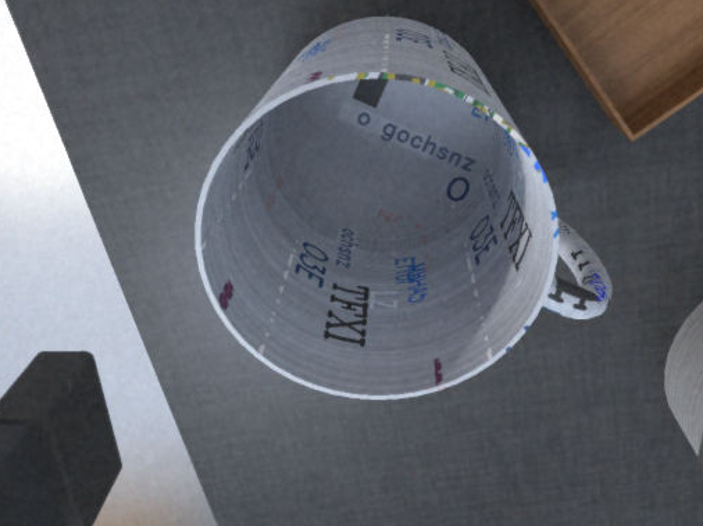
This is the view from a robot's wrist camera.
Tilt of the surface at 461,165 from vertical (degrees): 90 degrees
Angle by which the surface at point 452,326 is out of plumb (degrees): 0 degrees
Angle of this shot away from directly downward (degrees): 28 degrees
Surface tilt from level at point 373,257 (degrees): 90 degrees
